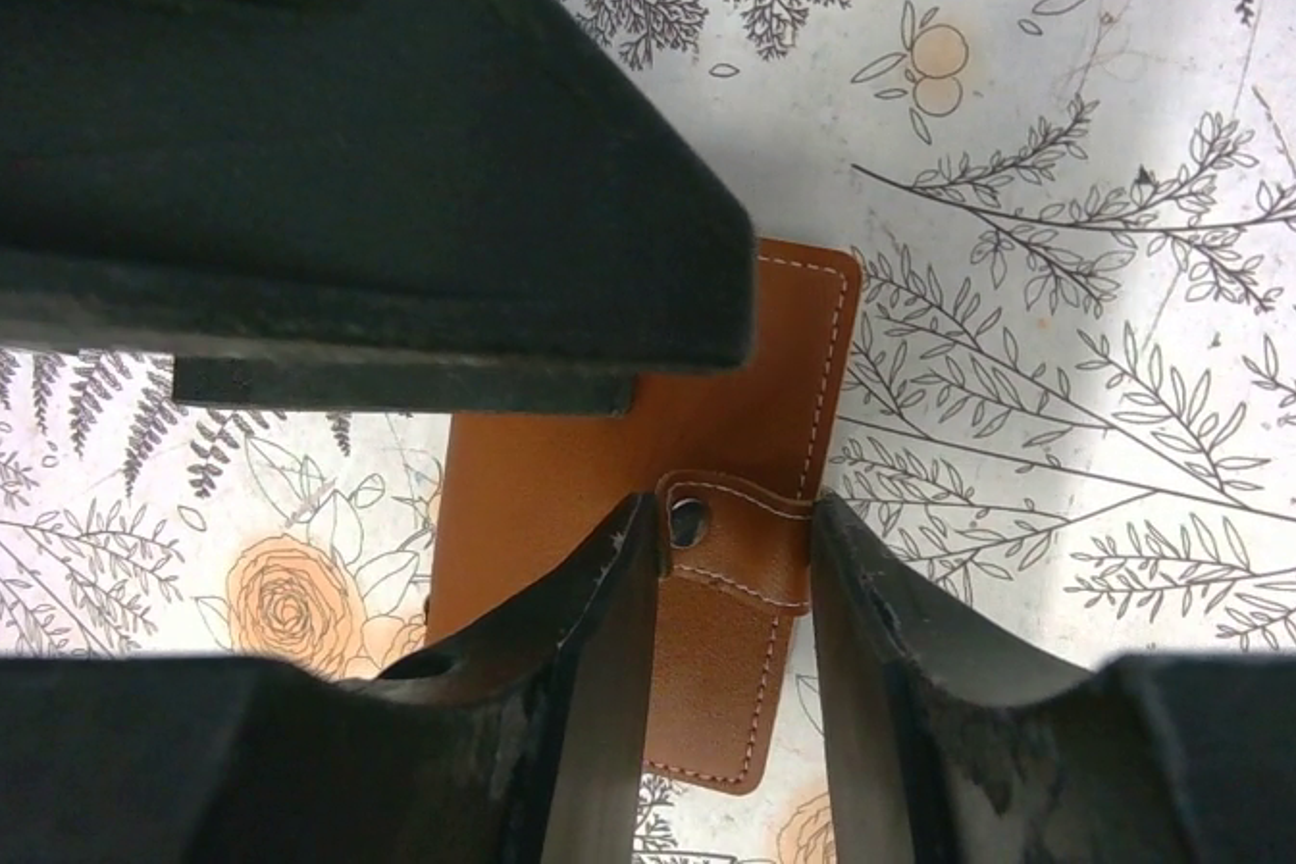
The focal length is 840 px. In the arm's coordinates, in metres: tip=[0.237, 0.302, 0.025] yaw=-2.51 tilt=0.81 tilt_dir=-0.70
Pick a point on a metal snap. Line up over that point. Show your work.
Metal snap: pixel (688, 512)
Going straight down, the gripper lands at: (735, 513)
Offset right in the picture ≈ -0.009 m
Offset up in the picture ≈ 0.000 m
Picture right, in the arm's axes = (cos(yaw), sin(yaw)) = (cos(-2.51), sin(-2.51)) = (-0.807, -0.590)
Picture up, in the arm's axes = (-sin(yaw), cos(yaw)) = (0.590, -0.807)
Move = offset right × picture right + offset up × picture up = -0.009 × (-0.807, -0.590) + 0.000 × (0.590, -0.807) = (0.007, 0.005) m
Goal = tip + move = (0.237, 0.302) + (0.007, 0.005) = (0.244, 0.307) m
Length of the move = √(0.007² + 0.005²) = 0.009 m
Lined up to begin with (within 0.02 m)? 0.009 < 0.02, so yes
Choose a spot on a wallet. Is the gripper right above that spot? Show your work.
Wallet: pixel (717, 441)
Going straight down, the gripper lands at: (735, 513)
Offset right in the picture ≈ -0.004 m
Offset up in the picture ≈ 0.013 m
Picture right, in the arm's axes = (cos(yaw), sin(yaw)) = (cos(-2.51), sin(-2.51)) = (-0.807, -0.590)
Picture up, in the arm's axes = (-sin(yaw), cos(yaw)) = (0.590, -0.807)
Move = offset right × picture right + offset up × picture up = -0.004 × (-0.807, -0.590) + 0.013 × (0.590, -0.807) = (0.011, -0.008) m
Goal = tip + move = (0.237, 0.302) + (0.011, -0.008) = (0.248, 0.294) m
Length of the move = √(0.011² + (-0.008)²) = 0.014 m
Lined up (within 0.02 m)? 0.014 < 0.02, so yes
